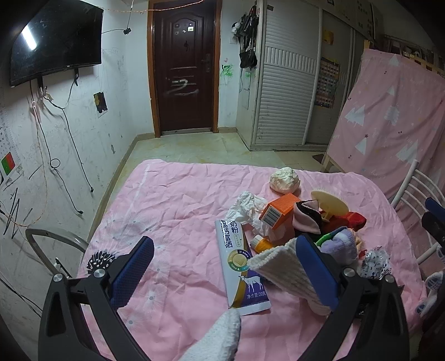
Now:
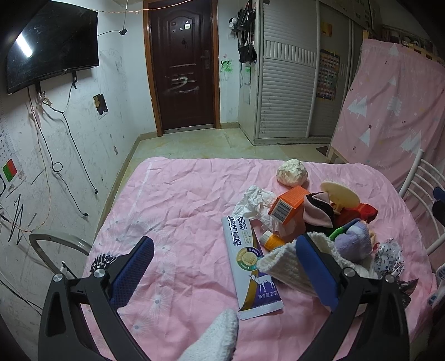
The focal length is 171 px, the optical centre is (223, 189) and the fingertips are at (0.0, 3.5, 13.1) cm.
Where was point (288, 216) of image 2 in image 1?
[277, 221]
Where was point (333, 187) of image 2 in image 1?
[322, 195]
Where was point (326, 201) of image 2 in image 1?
[315, 208]
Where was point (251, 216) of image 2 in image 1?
[242, 220]
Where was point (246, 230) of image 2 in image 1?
[238, 233]
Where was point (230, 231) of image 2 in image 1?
[222, 234]
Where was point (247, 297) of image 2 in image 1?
[237, 296]
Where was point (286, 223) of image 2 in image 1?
[276, 228]
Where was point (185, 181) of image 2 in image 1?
[181, 184]
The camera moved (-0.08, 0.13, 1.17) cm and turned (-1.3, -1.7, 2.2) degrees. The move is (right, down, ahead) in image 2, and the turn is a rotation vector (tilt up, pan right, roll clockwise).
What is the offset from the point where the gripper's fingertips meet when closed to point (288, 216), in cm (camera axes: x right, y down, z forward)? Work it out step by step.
Same point in image 1: (277, 221)
Lens distortion: small
With the camera's turn undone = (277, 221) rotated by (1.3, 1.7, -2.2) degrees = (284, 215)
Shift in x = 284 - 288 = -4 px, too small to triangulate
Estimated depth ≈ 17.1 cm
Right of the camera ≈ 6.9 cm
Down from the camera ≈ 2.9 cm
Offset = (right, down, depth) - fingertips = (6.9, 2.9, 17.1) - (0.0, 3.5, 13.1) = (6.9, -0.6, 4.0) cm
If I closed now, would that point be between the fingertips? no
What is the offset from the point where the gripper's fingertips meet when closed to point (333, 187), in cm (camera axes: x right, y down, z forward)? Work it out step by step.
Same point in image 1: (322, 195)
Lens distortion: too large to triangulate
Estimated depth ≈ 18.1 cm
Right of the camera ≈ 13.7 cm
Down from the camera ≈ -0.2 cm
Offset = (right, down, depth) - fingertips = (13.7, -0.2, 18.1) - (0.0, 3.5, 13.1) = (13.7, -3.7, 5.0) cm
If I closed now, would that point be between the fingertips? no
